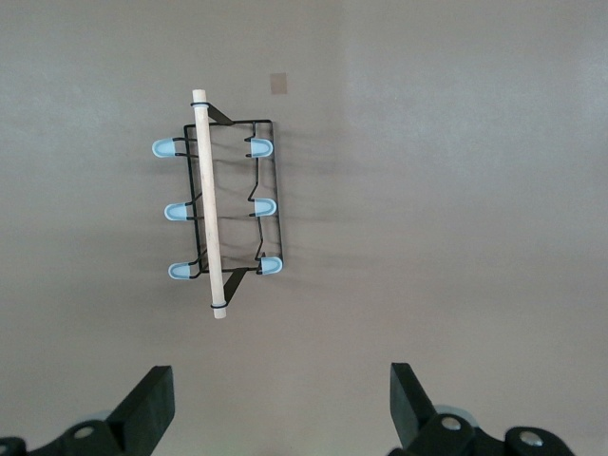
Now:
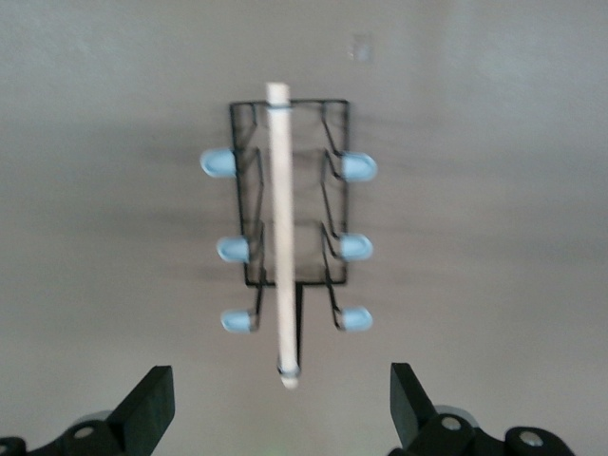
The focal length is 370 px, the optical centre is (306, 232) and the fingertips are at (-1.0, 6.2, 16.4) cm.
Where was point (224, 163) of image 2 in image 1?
[168, 148]
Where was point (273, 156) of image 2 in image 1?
[197, 137]
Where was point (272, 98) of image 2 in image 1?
[194, 99]
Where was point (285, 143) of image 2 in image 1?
[204, 127]
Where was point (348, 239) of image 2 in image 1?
[260, 200]
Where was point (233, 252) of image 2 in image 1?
[175, 214]
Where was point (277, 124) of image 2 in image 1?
[198, 115]
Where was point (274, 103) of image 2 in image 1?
[196, 101]
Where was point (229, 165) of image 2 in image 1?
[172, 149]
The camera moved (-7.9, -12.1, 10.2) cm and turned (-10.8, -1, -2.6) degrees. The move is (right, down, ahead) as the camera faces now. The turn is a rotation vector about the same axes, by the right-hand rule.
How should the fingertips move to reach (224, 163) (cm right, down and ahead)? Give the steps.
Same point in image 1: (168, 148)
Lens distortion: small
Corrected for the turn = (168, 148) rotated by (10.8, 1, 2.6) degrees = (172, 65)
Shift in y = 65 - 163 = -98 px
Pixels from centre = 65 - 232 = -167 px
Depth = (focal length * move down - pixels from centre * move ahead) / shift = (370 * (-12.1) - (-167) * 10.2) / (-98) = (-4477 - (-1703.4)) / (-98) = -2773.6 / (-98) = 28.3 cm
Right of the camera = (x - centre x) * depth / focal length = (224 - 306) * 28.3 / 370 = -6.3 cm
Down from the camera = (y - centre y) * depth / focal length = (163 - 232) * 28.3 / 370 = -5.3 cm
From the fingertips = (right, down, depth) - fingertips = (-6.3, -5.3, 28.3) - (-1.0, 6.2, 16.4) = (-5.3, -11.5, 11.9) cm
Would the fingertips close on that exact spot? no
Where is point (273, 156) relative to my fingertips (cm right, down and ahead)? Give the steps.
Same point in image 1: (197, 137)
Lens distortion: small
Corrected for the turn = (197, 137) rotated by (10.8, 1, 2.6) degrees = (203, 53)
Shift in y = 53 - 156 = -103 px
Pixels from centre = 53 - 232 = -179 px
Depth = (focal length * move down - pixels from centre * move ahead) / shift = (370 * (-12.1) - (-179) * 10.2) / (-103) = (-4477 - (-1825.8)) / (-103) = -2651.2 / (-103) = 25.7 cm
Right of the camera = (x - centre x) * depth / focal length = (273 - 306) * 25.7 / 370 = -2.3 cm
Down from the camera = (y - centre y) * depth / focal length = (156 - 232) * 25.7 / 370 = -5.3 cm
From the fingertips = (right, down, depth) - fingertips = (-2.3, -5.3, 25.7) - (-1.0, 6.2, 16.4) = (-1.3, -11.5, 9.3) cm
Would the fingertips close on that exact spot? no
